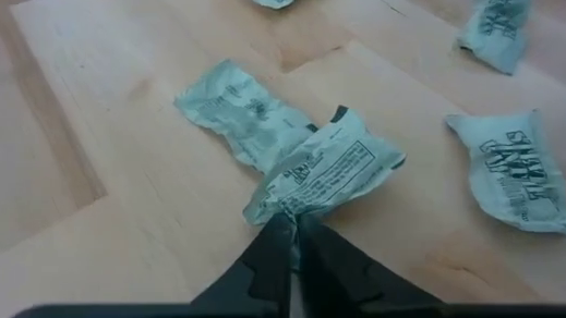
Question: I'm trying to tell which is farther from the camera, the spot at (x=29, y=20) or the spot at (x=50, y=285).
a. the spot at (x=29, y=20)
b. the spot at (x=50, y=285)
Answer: a.

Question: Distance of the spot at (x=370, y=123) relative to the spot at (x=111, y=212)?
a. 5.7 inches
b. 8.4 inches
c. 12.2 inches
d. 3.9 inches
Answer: d.

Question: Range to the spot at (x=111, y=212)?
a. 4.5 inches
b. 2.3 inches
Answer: a.

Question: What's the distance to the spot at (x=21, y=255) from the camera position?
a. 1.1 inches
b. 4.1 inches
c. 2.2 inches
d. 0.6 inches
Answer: b.

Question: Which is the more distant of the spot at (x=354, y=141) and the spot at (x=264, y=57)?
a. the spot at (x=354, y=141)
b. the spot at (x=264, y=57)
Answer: b.

